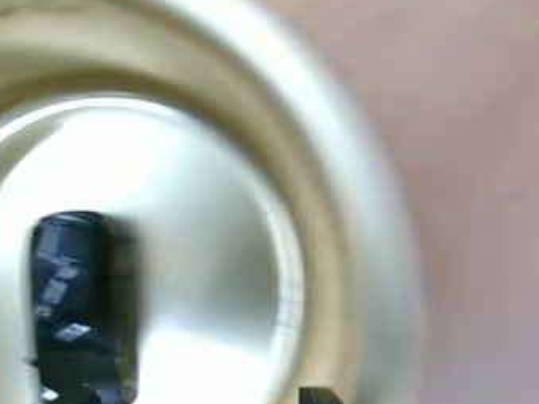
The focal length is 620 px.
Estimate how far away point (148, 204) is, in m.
0.194
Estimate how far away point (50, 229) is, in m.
0.179
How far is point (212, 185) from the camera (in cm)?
19.3
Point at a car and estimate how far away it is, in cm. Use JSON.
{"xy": [80, 299], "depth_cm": 17.9}
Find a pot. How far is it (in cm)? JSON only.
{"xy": [347, 174], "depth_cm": 12.9}
